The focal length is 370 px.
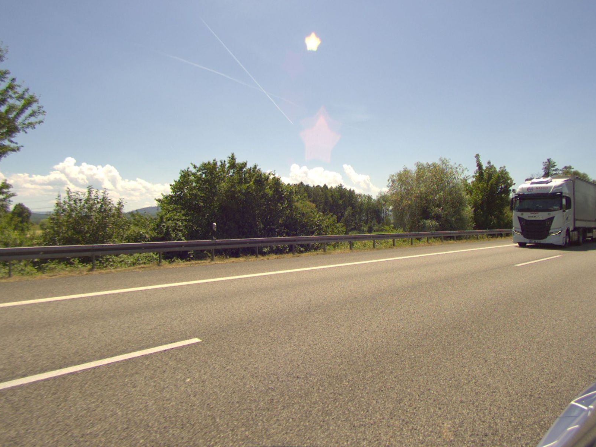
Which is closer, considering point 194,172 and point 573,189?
point 194,172

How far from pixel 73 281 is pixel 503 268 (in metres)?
11.8

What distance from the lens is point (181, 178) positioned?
17366 millimetres

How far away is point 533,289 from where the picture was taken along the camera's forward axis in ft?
26.1

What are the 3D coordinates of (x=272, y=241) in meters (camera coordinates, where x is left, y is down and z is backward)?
(1.26, 0.81, -17.83)

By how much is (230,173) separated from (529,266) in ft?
42.0

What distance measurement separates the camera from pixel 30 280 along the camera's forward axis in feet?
27.9

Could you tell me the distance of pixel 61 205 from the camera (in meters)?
13.3

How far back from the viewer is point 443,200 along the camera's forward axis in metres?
31.2

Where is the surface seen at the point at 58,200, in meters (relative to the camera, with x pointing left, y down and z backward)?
(8.76, -0.79, -13.24)

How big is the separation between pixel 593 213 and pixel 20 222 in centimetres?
3208

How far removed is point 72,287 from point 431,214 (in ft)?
94.7

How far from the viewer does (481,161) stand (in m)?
39.5

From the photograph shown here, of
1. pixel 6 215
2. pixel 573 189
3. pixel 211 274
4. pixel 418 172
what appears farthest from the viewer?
pixel 418 172

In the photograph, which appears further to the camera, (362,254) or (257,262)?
(362,254)

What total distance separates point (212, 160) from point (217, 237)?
17.6 feet

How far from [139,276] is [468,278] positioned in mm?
8301

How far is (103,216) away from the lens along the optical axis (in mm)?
13420

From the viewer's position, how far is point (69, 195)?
45.2 feet

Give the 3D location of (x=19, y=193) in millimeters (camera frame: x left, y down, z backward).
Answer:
(9788, -1009, -12678)

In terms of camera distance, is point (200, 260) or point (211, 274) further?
point (200, 260)

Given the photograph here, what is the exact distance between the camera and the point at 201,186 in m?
16.8

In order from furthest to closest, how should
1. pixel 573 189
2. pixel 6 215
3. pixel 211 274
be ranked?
pixel 573 189
pixel 6 215
pixel 211 274
